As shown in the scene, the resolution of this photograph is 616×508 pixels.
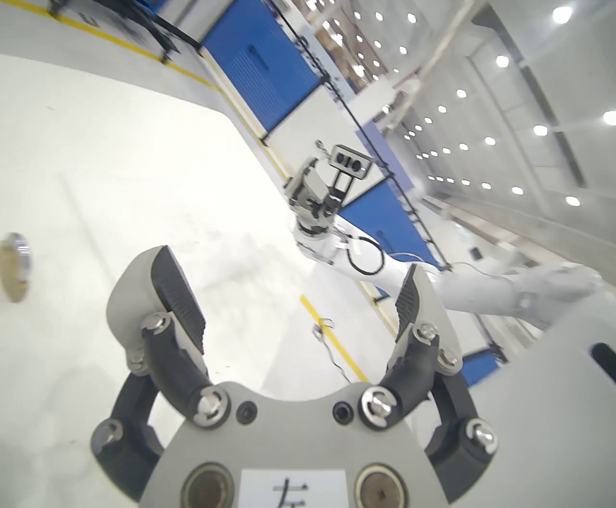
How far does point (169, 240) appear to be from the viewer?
344 millimetres

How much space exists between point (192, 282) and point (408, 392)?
1.110 ft

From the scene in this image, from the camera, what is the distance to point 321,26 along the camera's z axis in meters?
4.44

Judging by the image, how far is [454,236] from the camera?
5.38 m

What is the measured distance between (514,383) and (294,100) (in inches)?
124.74

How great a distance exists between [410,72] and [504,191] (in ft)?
11.46

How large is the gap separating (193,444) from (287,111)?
3278 millimetres

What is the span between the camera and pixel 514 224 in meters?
5.16

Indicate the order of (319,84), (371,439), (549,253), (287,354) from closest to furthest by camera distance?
1. (371,439)
2. (287,354)
3. (319,84)
4. (549,253)

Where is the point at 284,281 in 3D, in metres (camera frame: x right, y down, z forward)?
(-0.037, 0.067, 0.568)

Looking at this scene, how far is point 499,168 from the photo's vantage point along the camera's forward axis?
4962 millimetres

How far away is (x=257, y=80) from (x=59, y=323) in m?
3.33

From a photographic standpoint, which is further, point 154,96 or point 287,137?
point 287,137

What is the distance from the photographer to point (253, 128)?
2.97m

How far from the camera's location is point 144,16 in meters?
1.84

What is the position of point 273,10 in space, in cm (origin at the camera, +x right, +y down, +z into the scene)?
(-29.0, -270.1, 237.5)

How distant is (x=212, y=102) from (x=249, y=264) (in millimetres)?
2812

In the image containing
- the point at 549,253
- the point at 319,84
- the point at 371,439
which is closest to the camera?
the point at 371,439

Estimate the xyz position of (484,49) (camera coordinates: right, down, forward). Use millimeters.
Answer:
(3259, -3588, 3632)

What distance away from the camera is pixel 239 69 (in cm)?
269.6

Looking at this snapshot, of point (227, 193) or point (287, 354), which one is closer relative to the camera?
point (227, 193)

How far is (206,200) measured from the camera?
461 millimetres

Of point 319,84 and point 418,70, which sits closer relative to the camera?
point 319,84
